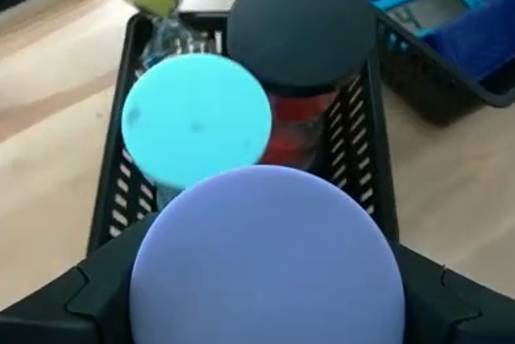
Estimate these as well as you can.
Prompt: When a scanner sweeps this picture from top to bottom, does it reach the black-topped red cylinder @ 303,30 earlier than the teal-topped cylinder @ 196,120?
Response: Yes.

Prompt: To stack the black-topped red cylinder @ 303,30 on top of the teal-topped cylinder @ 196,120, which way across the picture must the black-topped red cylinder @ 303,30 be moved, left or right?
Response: Left.

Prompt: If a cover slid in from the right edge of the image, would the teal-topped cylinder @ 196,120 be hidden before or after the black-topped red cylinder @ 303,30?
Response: After.

